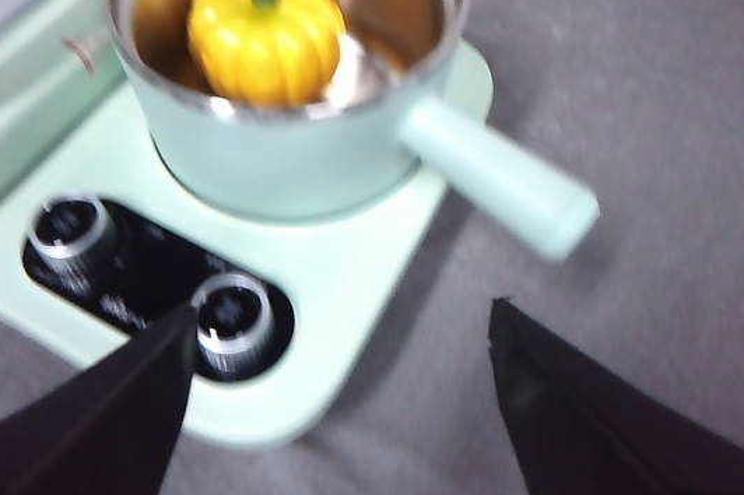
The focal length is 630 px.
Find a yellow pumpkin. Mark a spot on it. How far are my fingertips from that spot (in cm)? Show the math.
Where the fingertips would meet: at (346, 322), depth ≈ 12.3 cm
Yellow pumpkin: at (266, 25), depth ≈ 30.7 cm
Ahead = object depth - fingertip depth = 30.7 - 12.3 = 18.4 cm
Right of the fingertips ≈ -3.7 cm
Down from the fingertips ≈ -10.1 cm
Total distance = √(ahead² + right² + down²) = √(18.4² + (-3.7)² + (-10.1)²) = 21.3 cm
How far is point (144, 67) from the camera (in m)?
0.245
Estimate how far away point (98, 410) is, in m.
0.083
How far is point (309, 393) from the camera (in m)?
0.256
